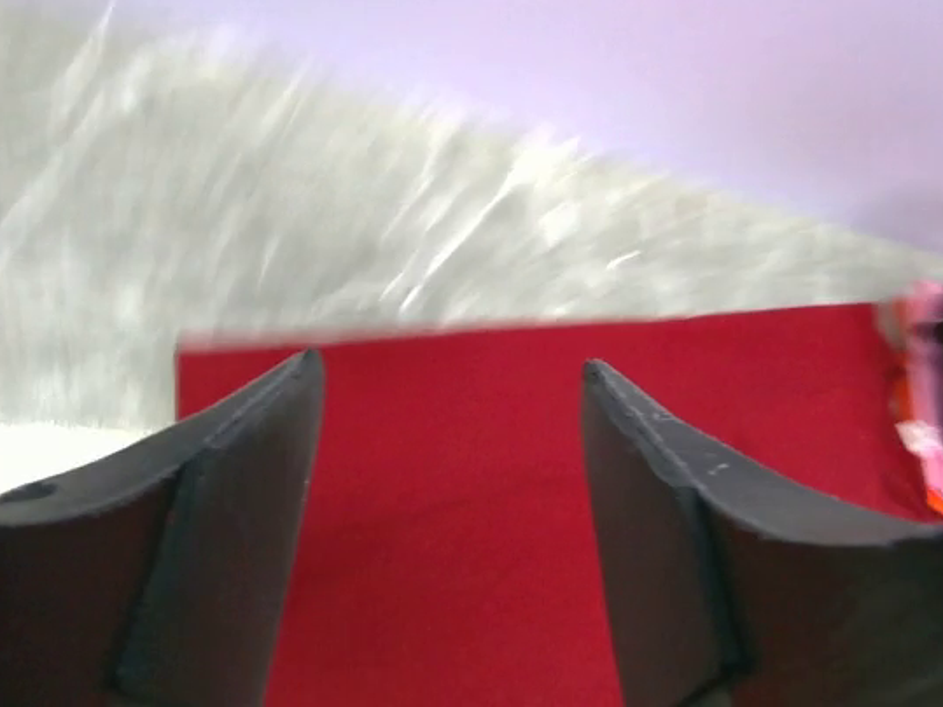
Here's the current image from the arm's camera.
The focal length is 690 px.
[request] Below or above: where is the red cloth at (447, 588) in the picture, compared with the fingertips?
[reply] below
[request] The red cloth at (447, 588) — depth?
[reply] 41.3 cm
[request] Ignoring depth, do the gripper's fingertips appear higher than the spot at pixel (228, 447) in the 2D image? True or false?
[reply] true
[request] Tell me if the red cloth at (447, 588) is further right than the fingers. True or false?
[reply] false
